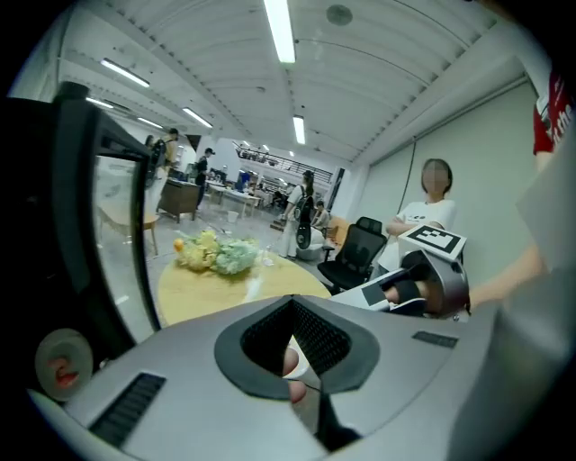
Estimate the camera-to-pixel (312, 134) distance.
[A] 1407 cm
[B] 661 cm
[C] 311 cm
[C] 311 cm

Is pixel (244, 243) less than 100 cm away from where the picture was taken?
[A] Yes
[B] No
[A] Yes

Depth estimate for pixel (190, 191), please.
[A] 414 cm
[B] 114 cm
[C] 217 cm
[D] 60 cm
[C] 217 cm

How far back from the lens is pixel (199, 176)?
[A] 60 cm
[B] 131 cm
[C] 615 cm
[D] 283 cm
[D] 283 cm

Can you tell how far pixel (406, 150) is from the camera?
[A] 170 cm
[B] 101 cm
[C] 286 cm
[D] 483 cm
[A] 170 cm

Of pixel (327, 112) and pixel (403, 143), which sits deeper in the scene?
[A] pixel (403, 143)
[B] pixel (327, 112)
[B] pixel (327, 112)

